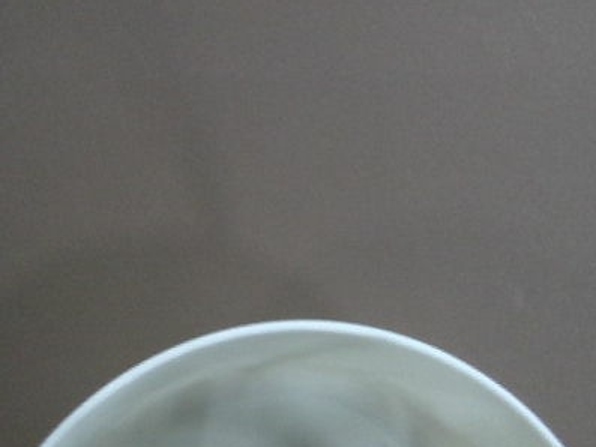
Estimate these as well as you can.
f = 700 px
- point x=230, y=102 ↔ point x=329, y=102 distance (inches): 1.0
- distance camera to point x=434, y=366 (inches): 5.9
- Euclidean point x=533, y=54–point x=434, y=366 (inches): 3.5
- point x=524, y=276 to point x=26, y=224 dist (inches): 4.9
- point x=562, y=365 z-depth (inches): 7.1
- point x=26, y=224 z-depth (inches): 6.5
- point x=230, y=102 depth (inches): 6.9
